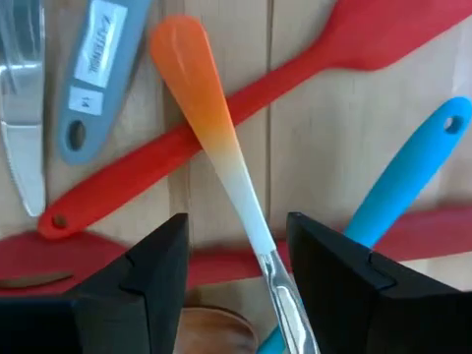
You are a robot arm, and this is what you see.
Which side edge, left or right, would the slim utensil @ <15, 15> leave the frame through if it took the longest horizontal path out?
right
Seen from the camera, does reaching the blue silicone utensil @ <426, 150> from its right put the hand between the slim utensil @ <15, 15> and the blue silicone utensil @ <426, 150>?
no
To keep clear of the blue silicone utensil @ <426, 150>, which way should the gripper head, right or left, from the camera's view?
left
